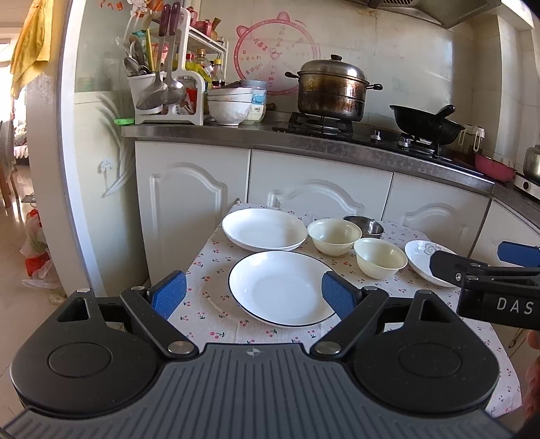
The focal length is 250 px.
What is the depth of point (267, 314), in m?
0.317
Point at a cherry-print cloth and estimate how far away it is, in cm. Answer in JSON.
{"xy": [216, 324], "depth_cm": 29.0}
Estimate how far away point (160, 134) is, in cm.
68.0
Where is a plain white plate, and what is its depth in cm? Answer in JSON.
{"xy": [263, 230], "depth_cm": 51.8}
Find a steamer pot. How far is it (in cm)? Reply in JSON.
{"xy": [332, 89], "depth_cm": 69.9}
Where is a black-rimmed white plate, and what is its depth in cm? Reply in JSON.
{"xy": [282, 287], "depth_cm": 36.9}
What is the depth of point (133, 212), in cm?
82.6
